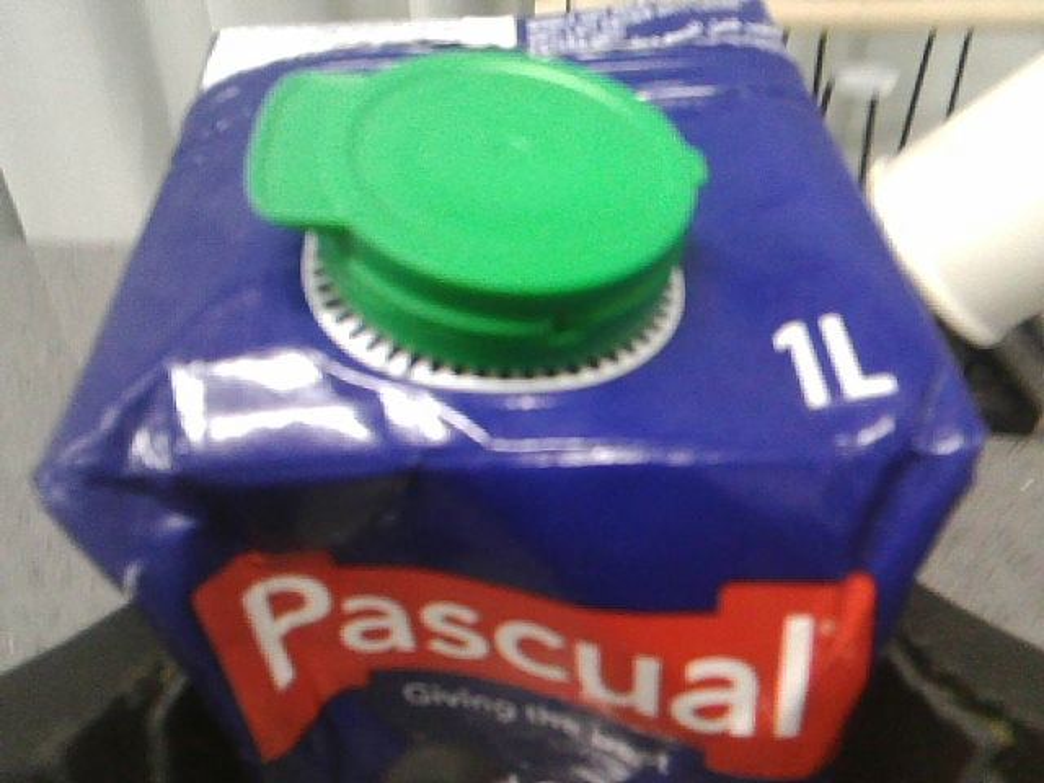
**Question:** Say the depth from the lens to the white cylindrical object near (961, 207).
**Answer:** 30.7cm.

